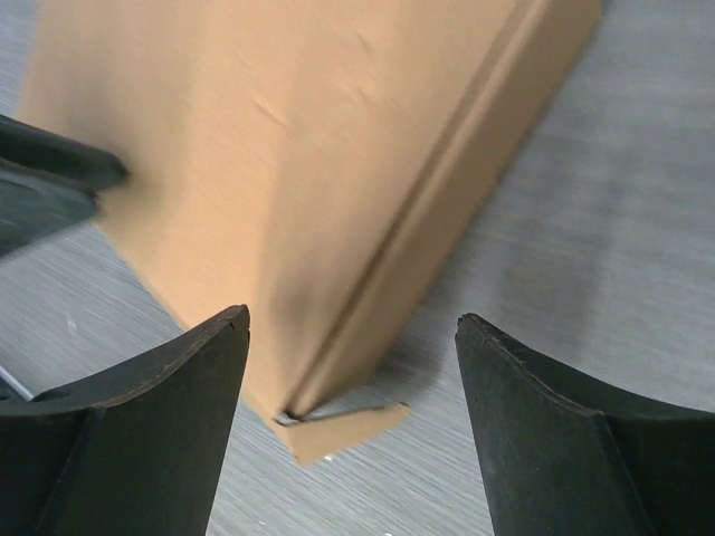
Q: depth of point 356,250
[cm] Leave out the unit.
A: 14.6
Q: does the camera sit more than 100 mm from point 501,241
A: yes
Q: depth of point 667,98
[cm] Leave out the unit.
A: 15.3
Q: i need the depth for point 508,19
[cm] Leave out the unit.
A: 11.9
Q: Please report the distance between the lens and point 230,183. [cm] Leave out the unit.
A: 17.5
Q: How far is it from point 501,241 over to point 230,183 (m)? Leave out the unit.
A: 0.115
